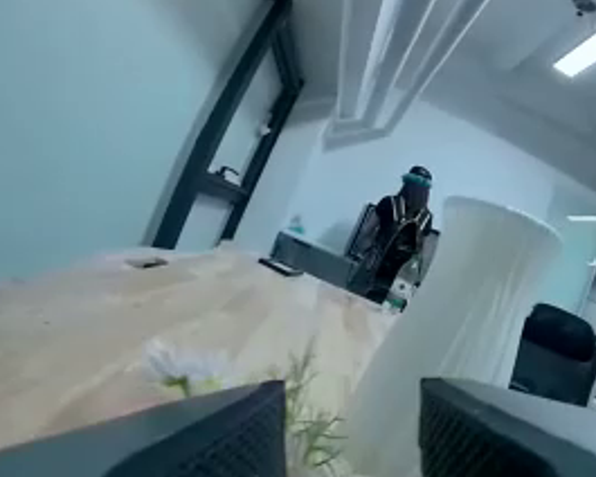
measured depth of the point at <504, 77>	308.9 cm.
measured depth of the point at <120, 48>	76.8 cm.
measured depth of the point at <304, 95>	223.0 cm.
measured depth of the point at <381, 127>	314.9 cm.
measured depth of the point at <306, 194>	329.1 cm.
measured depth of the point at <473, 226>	16.6 cm.
